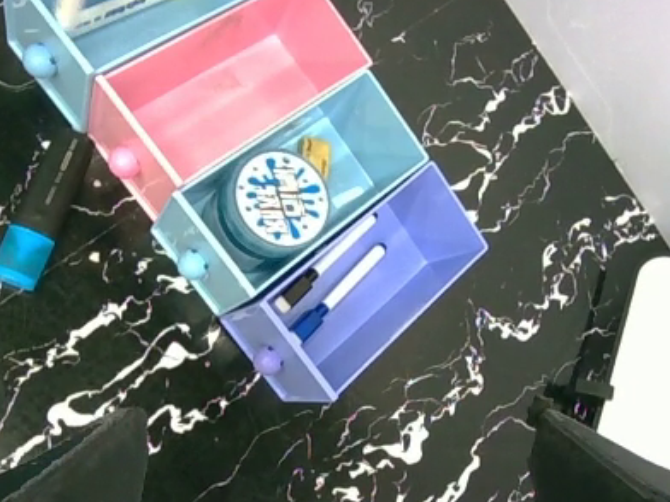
The gap from the gripper tips to the tape roll at (281, 202) is around 279 mm.
The Euclidean distance from the gripper fingertips to the purple bin at (361, 286) is 356 mm.
